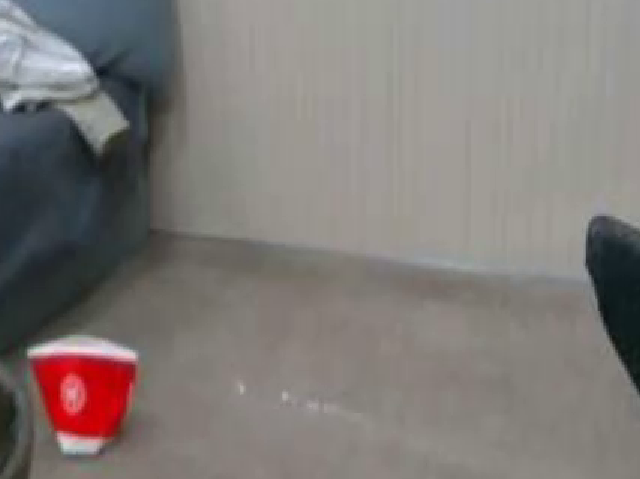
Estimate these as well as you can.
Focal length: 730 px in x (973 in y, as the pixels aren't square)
the spot at pixel <113, 177> distance from viewpoint:
4ft
the spot at pixel <287, 246> depth (from camera):
5ft
distance camera to the spot at pixel <370, 211>:
4ft
camera depth of the spot at pixel <258, 313>:
4ft
spatial distance the spot at pixel <258, 313> to the spot at pixel <101, 189>:
1ft
the spot at pixel <35, 111> depth value:
4ft
